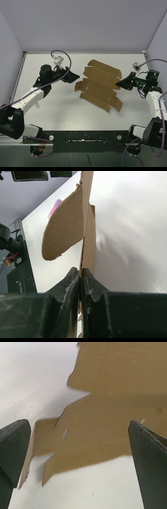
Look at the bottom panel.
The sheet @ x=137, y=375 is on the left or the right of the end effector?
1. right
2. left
1
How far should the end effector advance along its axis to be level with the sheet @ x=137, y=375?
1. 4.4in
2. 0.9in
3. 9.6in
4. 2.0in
1
